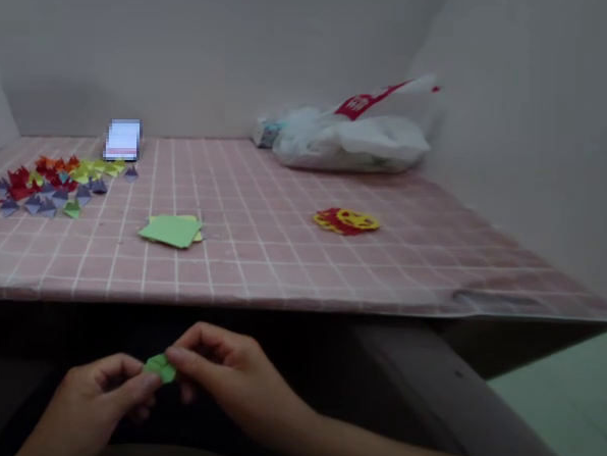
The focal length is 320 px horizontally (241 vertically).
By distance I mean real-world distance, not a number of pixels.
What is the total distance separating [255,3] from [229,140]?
1.565 ft

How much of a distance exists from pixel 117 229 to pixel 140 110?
553 mm

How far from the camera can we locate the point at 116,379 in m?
0.249

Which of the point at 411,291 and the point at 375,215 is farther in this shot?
the point at 375,215

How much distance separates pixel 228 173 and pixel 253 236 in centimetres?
25.1

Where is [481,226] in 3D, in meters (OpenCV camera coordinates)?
(0.242, -0.006, 0.667)

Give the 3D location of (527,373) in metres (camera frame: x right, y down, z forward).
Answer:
(0.257, 0.247, 0.607)

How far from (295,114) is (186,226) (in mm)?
523

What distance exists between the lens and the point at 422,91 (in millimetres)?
724

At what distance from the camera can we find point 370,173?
78.1 cm

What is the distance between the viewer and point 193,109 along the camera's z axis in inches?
31.53

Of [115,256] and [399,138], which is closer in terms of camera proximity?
[115,256]

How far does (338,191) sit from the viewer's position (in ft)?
2.234

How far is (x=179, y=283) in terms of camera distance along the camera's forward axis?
0.361 meters

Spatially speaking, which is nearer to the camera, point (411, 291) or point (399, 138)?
point (411, 291)

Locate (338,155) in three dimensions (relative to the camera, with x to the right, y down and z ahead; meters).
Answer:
(0.060, -0.186, 0.711)

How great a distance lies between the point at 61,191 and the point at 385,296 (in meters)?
0.490

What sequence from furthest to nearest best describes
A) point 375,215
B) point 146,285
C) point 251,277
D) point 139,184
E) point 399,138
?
point 399,138 → point 375,215 → point 139,184 → point 251,277 → point 146,285

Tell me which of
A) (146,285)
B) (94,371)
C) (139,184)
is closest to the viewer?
(94,371)

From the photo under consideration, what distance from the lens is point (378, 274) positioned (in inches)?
19.03

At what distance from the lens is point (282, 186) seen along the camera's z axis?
65.1 centimetres

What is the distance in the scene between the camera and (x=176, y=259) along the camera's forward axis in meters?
0.391

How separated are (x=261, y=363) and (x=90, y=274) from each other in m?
0.219
